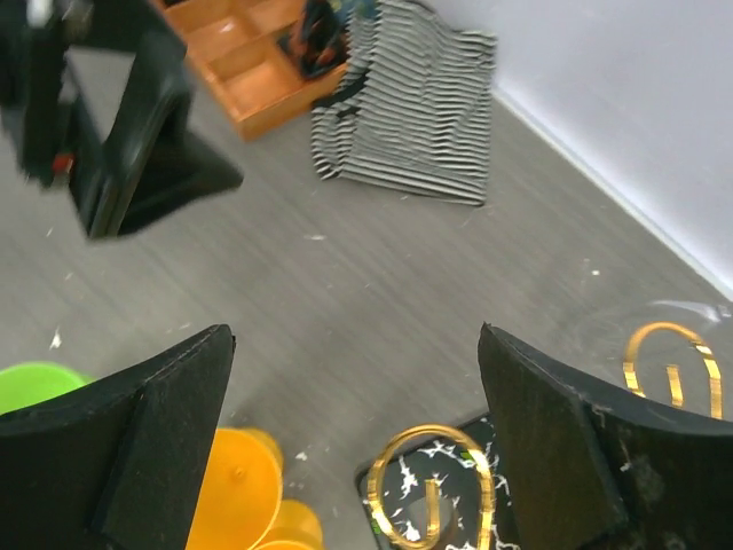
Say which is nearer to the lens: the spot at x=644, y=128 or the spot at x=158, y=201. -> The spot at x=158, y=201 is the nearer one.
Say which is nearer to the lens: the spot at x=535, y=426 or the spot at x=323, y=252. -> The spot at x=535, y=426 is the nearer one.
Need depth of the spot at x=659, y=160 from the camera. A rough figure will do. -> 553 millimetres, roughly.
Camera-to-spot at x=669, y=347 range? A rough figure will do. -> About 557 millimetres.
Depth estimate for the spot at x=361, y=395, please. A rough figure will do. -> About 490 millimetres.
